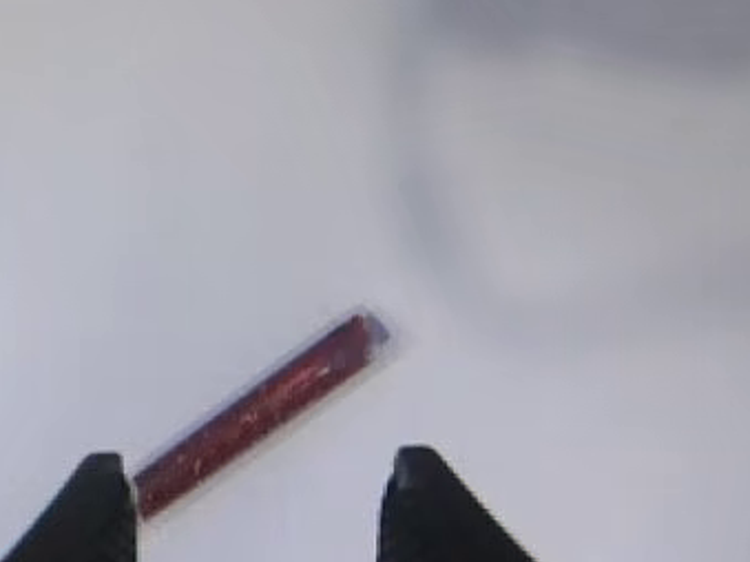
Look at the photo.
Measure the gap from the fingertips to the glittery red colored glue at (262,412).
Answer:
18.7 cm
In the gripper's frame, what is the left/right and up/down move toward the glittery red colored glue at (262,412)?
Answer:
0.6 cm right / 9.5 cm down
